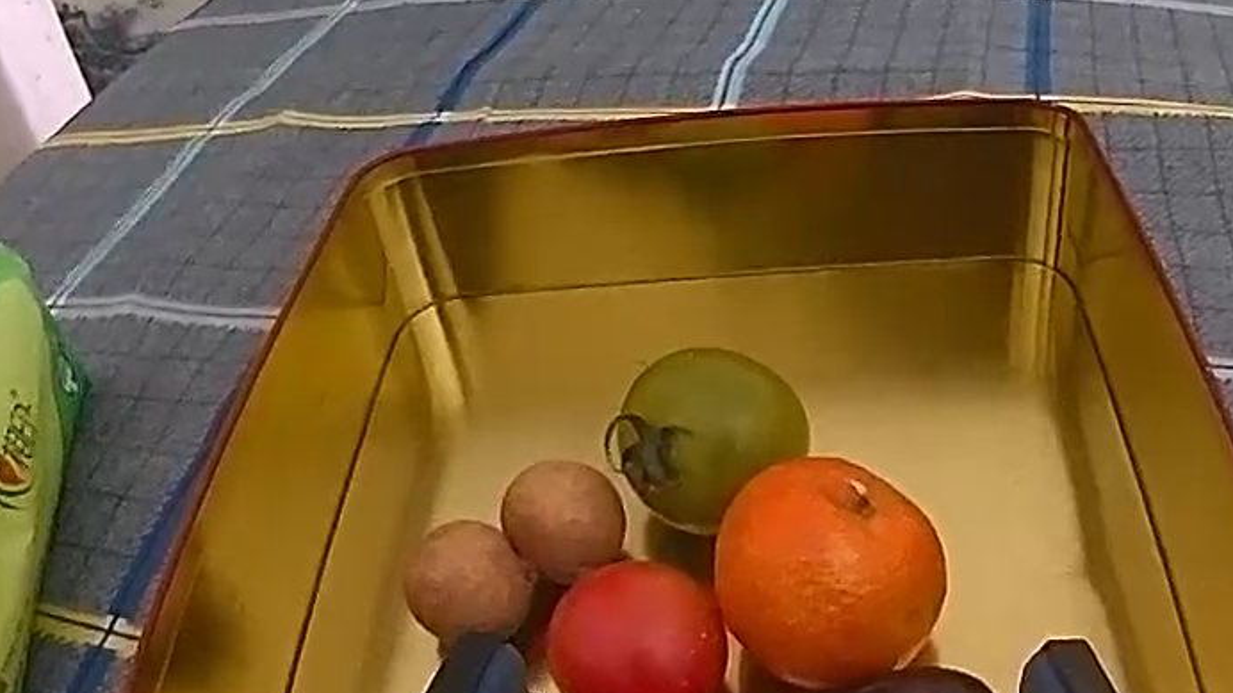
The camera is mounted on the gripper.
Q: Relative to where the mandarin is, is the gold tin at 711,218 closer to the lens or farther from it?
A) farther B) closer
A: A
Q: Which way, up or down in the image, would the gold tin at 711,218 have to slide to end up at the mandarin?
A) down B) up
A: A
Q: With an aperture of 53 millimetres, is the gripper wide enough for the mandarin?
A) Yes B) No
A: A
